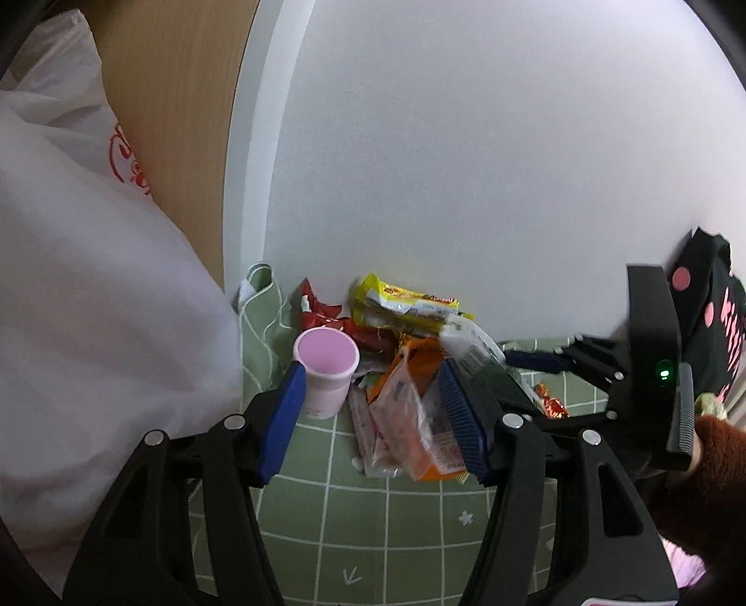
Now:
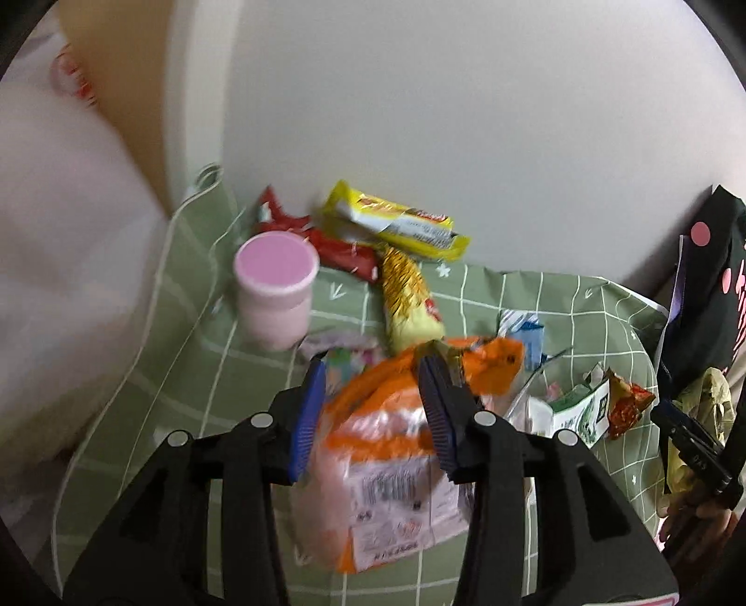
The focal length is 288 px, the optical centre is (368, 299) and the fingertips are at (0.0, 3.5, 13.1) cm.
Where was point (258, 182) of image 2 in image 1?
[297, 275]
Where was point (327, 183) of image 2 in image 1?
[357, 277]
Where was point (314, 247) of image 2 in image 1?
[349, 335]
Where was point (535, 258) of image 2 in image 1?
[533, 325]
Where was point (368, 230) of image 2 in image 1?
[393, 314]
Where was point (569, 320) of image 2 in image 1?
[562, 378]
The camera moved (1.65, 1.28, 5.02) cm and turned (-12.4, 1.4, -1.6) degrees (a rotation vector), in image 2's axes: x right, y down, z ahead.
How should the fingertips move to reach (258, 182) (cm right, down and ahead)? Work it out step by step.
Match in image 1: (297, 275)
Lens distortion: too large to triangulate
Depth by eye ≈ 21.6 cm
Right of the camera ≈ -9.3 cm
Down from the camera ≈ -9.9 cm
From the fingertips = (right, down, depth) - fingertips = (-9.3, -9.9, 21.6) - (0.0, 3.5, 13.1) = (-9.3, -13.4, 8.5) cm
Is that point where the fingertips would close? no
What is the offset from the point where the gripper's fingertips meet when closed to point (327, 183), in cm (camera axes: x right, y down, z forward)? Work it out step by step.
Match in image 1: (357, 277)
Lens distortion: too large to triangulate
Depth by eye ≈ 22.1 cm
Right of the camera ≈ -3.4 cm
Down from the camera ≈ -9.5 cm
From the fingertips = (right, down, depth) - fingertips = (-3.4, -9.5, 22.1) - (0.0, 3.5, 13.1) = (-3.4, -13.0, 9.0) cm
Is that point where the fingertips would close? no
